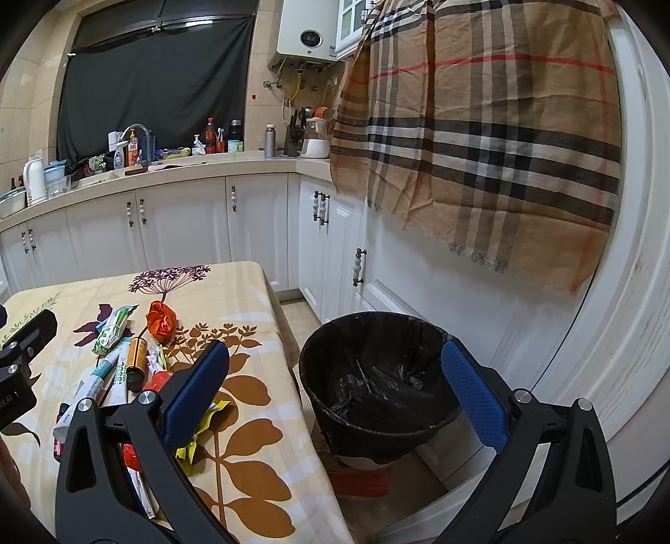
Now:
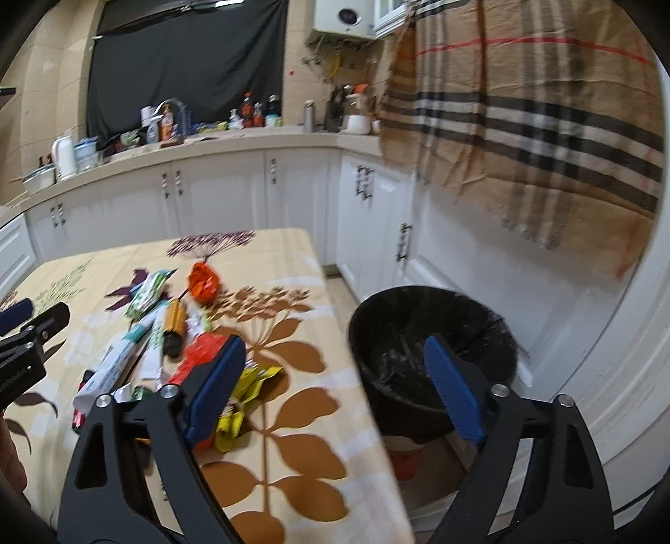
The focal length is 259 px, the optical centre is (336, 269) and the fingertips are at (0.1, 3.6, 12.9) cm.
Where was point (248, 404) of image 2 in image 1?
[201, 435]
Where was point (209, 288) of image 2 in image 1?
[165, 326]
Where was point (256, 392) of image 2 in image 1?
[207, 424]
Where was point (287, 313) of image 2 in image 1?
[237, 348]
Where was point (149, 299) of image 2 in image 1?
[113, 336]
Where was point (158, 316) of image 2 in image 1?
[121, 352]
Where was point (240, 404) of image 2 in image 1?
[195, 434]
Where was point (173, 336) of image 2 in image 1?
[135, 372]
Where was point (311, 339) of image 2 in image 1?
[258, 373]
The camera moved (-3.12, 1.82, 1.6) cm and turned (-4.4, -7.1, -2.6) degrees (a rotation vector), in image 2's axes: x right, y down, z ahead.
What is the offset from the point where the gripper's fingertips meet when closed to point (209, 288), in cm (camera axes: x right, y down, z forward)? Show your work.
Same point in image 1: (165, 326)
Lens distortion: too large to triangulate
Estimated depth ≈ 27.9 cm
Right of the camera ≈ -15.0 cm
Down from the camera ≈ 2.2 cm
Offset = (right, down, depth) - fingertips = (-15.0, 2.2, 27.9) - (0.1, 3.6, 12.9) = (-15.1, -1.4, 15.0) cm
Between the fingers? no
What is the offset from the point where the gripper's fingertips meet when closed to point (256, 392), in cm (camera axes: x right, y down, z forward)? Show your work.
Same point in image 1: (207, 424)
Lens distortion: too large to triangulate
Estimated depth ≈ 18.6 cm
Right of the camera ≈ -6.6 cm
Down from the camera ≈ 10.0 cm
Offset = (right, down, depth) - fingertips = (-6.6, 10.0, 18.6) - (0.1, 3.6, 12.9) = (-6.7, 6.4, 5.7) cm
Between the fingers? no
